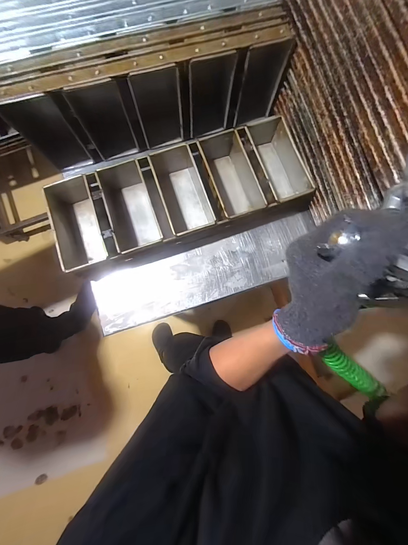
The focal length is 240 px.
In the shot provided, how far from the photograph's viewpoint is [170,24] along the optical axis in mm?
457

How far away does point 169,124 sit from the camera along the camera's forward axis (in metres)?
0.68

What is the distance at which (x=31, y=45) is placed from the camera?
436 millimetres

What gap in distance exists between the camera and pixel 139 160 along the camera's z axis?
53.7 cm

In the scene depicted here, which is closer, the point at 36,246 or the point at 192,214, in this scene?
the point at 192,214

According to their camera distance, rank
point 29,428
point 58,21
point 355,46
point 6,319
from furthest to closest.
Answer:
point 29,428
point 6,319
point 58,21
point 355,46

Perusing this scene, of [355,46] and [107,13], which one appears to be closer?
[355,46]

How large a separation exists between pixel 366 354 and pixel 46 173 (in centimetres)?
204.6

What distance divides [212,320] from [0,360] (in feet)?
3.46

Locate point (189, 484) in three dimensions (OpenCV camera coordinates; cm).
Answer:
(-1.2, 17.9, 19.9)

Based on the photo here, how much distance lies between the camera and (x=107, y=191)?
1.953 ft

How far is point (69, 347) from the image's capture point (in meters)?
1.45

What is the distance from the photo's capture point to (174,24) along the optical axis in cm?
45.8

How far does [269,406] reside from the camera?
0.32 metres

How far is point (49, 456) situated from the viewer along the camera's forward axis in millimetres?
1385

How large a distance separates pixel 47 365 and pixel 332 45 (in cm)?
177.9

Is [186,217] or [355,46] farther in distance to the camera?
[186,217]

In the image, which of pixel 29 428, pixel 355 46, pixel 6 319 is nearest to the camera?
pixel 355 46

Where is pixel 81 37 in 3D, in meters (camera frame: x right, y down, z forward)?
(-0.231, -0.442, 0.445)

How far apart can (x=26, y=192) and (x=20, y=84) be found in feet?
4.80

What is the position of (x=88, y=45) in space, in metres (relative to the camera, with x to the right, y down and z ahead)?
(-0.217, -0.427, 0.443)

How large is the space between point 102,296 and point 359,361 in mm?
1066

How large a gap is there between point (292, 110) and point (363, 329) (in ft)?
2.90
